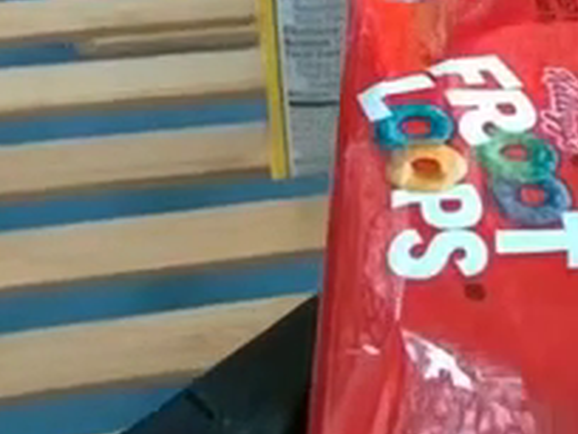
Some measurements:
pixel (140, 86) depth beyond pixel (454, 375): 18.7 cm
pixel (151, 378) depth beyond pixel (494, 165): 12.7 cm
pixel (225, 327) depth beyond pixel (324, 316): 13.7 cm
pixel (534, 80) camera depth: 9.2 cm
